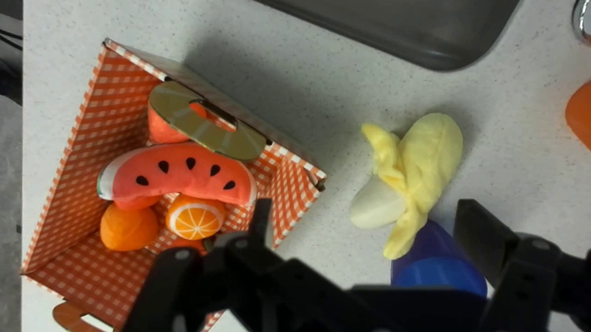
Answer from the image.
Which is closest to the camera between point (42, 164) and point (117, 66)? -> point (117, 66)
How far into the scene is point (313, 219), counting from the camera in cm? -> 37.1 cm
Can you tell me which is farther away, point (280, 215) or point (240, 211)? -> point (240, 211)
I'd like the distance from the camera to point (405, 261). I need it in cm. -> 28.8 cm
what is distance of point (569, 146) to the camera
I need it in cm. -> 29.9 cm
